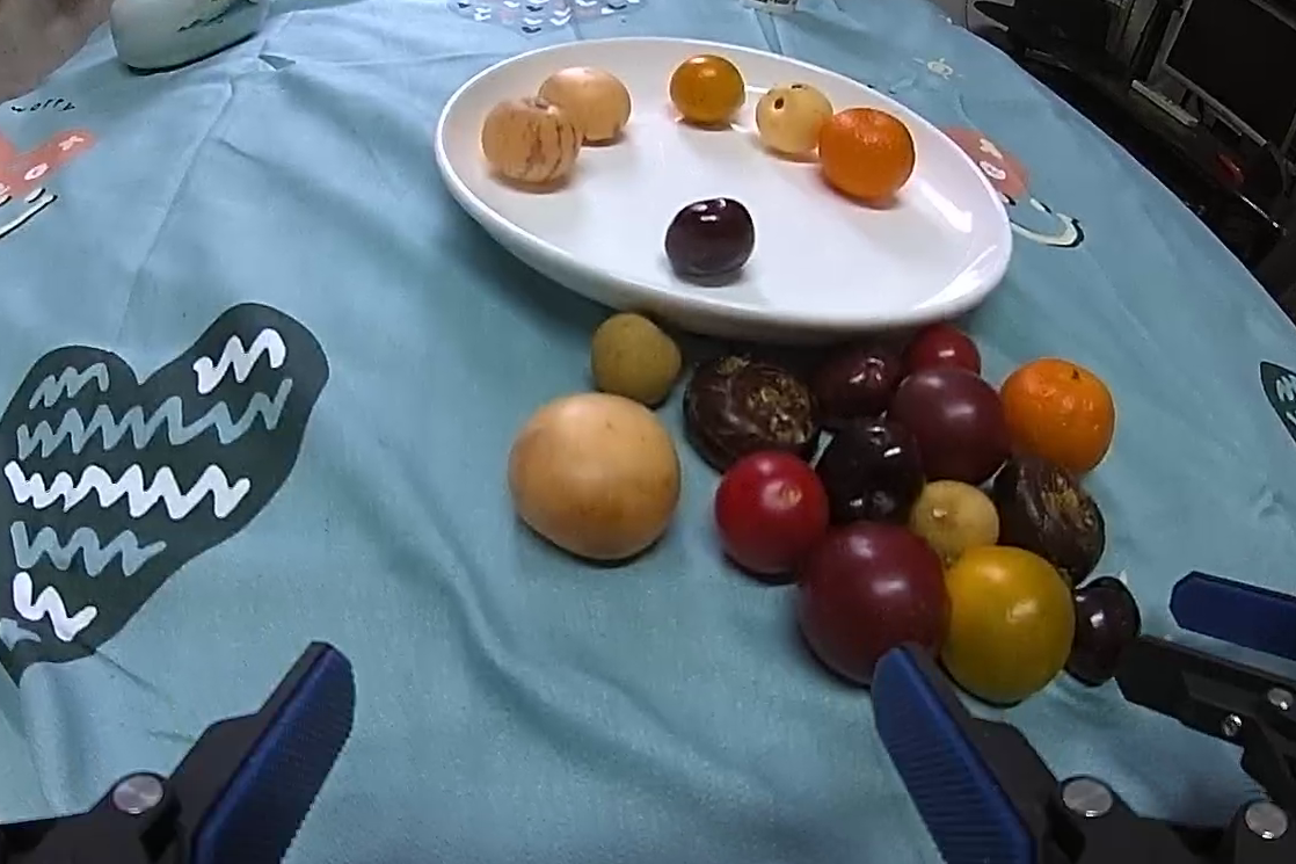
In the photo, compared with the big tan fruit at (595, 477), is the dark plum down or up? up
Does the big tan fruit at (595, 477) measure wider than 0.07 m? (Y/N) N
